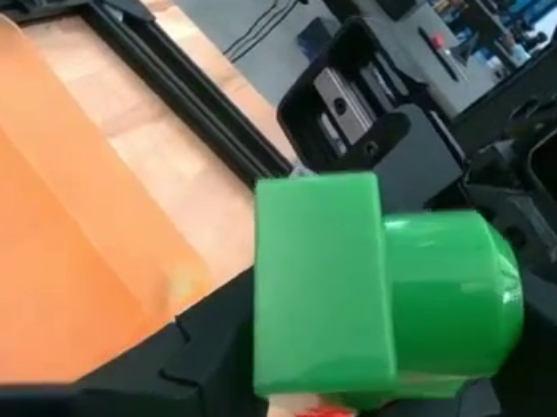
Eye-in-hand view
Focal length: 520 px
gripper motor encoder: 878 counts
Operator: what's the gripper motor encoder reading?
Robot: The gripper motor encoder reads 878 counts.
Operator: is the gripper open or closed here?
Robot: Can't tell, jaws mostly hidden
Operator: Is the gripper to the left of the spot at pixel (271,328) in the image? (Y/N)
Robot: N
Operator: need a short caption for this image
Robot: Green object close up at a robot workstation
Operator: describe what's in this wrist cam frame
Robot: A glossy green object with a flat rectangular part and a rounded part fills the lower middle of the view, close to the camera. Behind it are black mechanical parts, a light wood surface with a black rail, and a translucent orange sheet on the left. A grey area and a cluttered workbench show in the background at the top right.
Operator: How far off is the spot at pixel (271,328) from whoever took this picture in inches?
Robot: 2.7 inches
